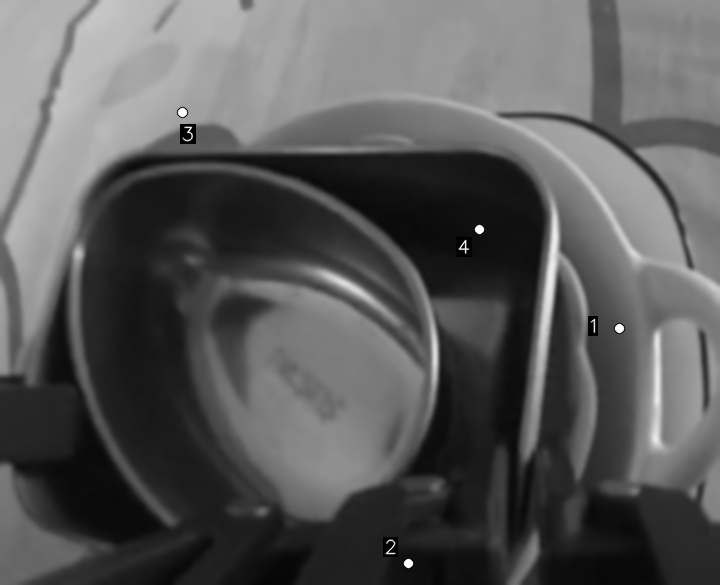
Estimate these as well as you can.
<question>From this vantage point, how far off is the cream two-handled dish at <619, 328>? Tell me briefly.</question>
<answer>The camera is 18.0 cm from the cream two-handled dish at <619, 328>.</answer>
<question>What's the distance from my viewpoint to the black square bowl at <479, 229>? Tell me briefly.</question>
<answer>Depth: 16.6 cm.</answer>
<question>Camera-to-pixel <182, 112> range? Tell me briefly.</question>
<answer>It's roughly 37.8 cm from the lens.</answer>
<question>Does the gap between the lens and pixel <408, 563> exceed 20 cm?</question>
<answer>no</answer>
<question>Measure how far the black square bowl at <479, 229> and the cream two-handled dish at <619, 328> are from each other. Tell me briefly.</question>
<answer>It's about 4.5 cm.</answer>
